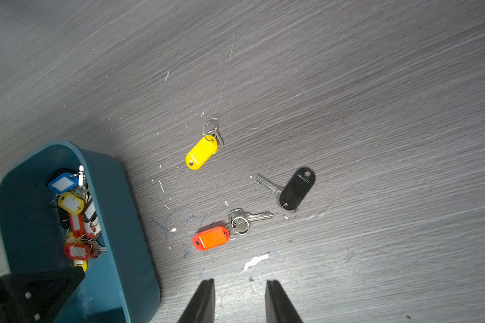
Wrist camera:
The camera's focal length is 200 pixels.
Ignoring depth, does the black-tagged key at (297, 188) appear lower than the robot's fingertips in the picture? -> no
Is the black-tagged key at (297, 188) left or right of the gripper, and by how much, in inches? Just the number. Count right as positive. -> 2.1
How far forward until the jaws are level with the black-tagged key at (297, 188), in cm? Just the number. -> 12.6
